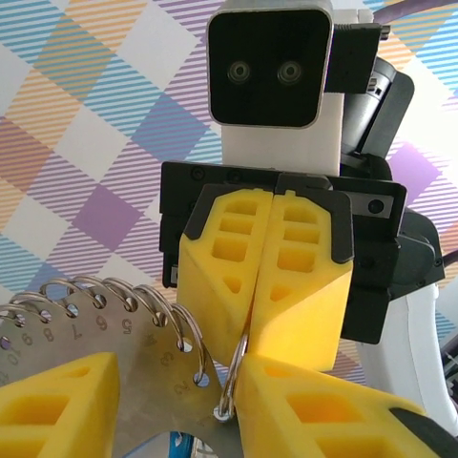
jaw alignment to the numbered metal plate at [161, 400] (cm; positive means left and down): (0.4, 1.1)
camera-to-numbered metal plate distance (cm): 9.8
